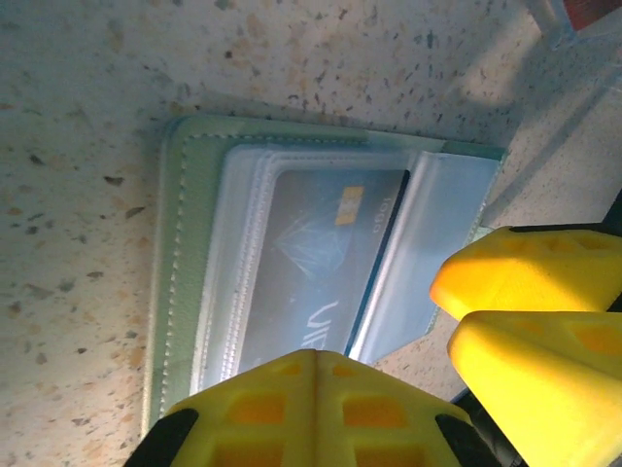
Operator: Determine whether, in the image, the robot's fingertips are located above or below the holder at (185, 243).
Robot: below
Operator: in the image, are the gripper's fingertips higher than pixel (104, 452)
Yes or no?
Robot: yes
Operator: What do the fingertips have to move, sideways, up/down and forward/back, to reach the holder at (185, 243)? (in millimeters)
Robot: left 28 / up 35 / forward 2
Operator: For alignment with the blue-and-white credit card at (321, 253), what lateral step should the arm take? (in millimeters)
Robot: right 1
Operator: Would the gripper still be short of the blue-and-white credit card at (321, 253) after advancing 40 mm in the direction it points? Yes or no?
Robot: no
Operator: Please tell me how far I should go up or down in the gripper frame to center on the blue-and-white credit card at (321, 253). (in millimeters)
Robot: up 20
